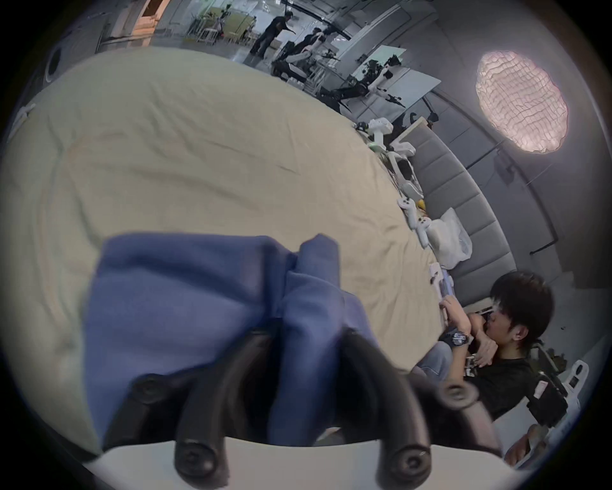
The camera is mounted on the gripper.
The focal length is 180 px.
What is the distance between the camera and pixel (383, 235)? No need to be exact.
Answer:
38 centimetres
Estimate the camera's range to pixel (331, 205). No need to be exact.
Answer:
30 centimetres
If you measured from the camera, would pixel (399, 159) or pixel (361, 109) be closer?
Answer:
pixel (399, 159)
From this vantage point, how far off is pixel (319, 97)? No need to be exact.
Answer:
200 centimetres
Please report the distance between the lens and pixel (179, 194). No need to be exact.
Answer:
15 centimetres
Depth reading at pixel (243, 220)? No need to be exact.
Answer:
18 centimetres
